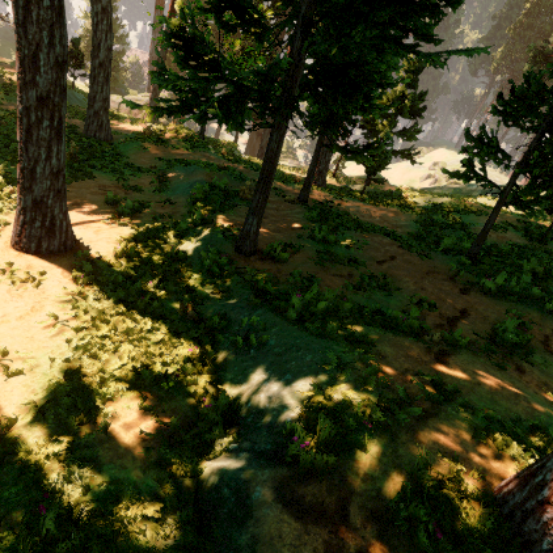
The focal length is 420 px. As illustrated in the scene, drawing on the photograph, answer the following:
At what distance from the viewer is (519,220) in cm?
2031

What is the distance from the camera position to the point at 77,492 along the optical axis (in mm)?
4619

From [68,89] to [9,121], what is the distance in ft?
44.4

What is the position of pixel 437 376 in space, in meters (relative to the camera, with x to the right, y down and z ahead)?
(2.43, 1.54, 6.77)

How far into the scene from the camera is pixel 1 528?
4052 millimetres

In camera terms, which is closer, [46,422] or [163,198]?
[46,422]

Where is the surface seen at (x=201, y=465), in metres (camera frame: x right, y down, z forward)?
(-0.99, 2.44, 5.32)

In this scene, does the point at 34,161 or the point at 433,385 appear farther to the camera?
the point at 34,161

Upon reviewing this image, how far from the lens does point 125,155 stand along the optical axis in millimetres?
18041

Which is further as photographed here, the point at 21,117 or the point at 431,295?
the point at 431,295

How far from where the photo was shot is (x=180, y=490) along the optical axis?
507 cm

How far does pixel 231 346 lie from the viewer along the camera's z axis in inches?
297

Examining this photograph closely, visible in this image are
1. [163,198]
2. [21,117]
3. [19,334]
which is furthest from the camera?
[163,198]

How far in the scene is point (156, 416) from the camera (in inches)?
230

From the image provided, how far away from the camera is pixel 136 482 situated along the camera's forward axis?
4.94 m

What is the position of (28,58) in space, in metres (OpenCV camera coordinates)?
(-4.65, -4.08, 7.36)

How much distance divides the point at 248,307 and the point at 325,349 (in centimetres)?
203

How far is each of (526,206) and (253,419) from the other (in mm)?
10852

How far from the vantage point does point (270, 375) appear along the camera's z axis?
6.64m

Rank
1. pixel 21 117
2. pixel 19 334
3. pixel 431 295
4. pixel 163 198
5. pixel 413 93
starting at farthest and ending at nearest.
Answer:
1. pixel 413 93
2. pixel 163 198
3. pixel 431 295
4. pixel 21 117
5. pixel 19 334

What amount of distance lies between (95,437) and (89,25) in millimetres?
63125

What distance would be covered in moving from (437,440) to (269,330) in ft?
10.2

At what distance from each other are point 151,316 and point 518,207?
1025 cm
